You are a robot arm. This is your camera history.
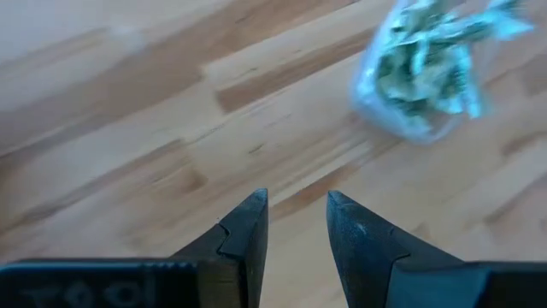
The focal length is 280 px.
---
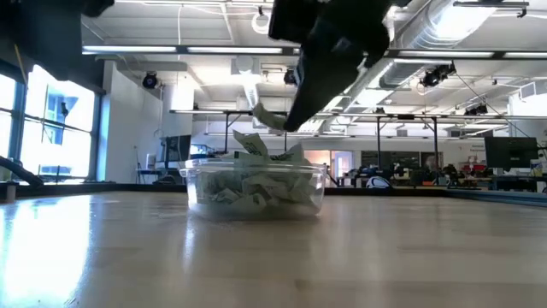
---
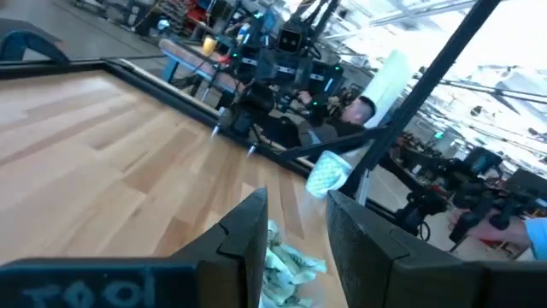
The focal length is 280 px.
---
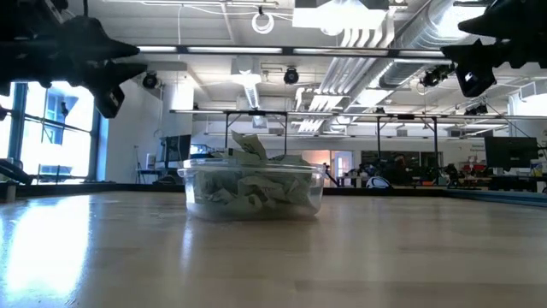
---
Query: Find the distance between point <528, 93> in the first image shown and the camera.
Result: 32.1 centimetres.
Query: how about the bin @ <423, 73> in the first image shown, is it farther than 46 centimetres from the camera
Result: No.
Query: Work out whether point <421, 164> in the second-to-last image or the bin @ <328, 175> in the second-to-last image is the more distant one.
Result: Point <421, 164> in the second-to-last image.
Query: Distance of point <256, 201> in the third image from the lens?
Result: 9.4 centimetres.
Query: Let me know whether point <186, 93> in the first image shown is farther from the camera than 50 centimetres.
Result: No.
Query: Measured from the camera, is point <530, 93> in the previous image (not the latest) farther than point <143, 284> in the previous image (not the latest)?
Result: Yes.
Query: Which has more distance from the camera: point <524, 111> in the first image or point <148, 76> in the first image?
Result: Point <524, 111> in the first image.
